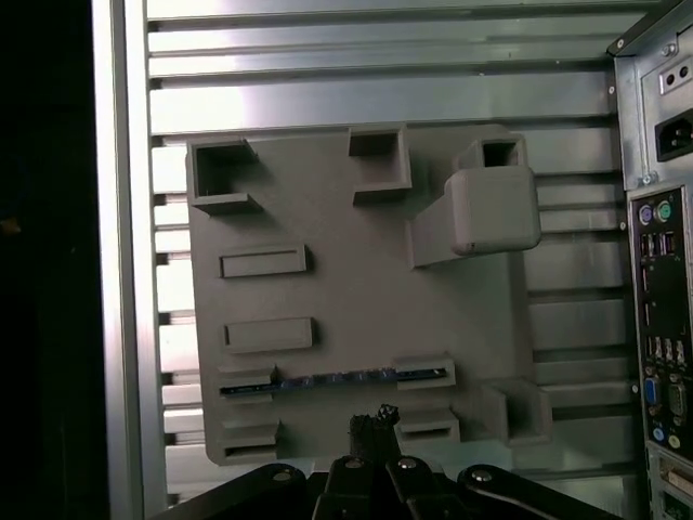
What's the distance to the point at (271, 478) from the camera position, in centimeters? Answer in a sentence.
Relative to the camera, the point at (271, 478) sits at a depth of 10.5 centimeters.

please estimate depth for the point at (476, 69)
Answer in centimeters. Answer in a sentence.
The point at (476, 69) is at a depth of 29.3 centimeters.

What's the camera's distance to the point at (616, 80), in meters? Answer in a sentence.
The range from the camera to the point at (616, 80) is 0.286 meters.

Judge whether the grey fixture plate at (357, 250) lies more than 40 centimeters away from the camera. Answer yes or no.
No

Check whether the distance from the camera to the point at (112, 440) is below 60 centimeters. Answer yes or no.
Yes

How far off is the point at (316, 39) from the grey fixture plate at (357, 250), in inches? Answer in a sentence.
The 3D distance between the grey fixture plate at (357, 250) and the point at (316, 39) comes to 5.8 inches.

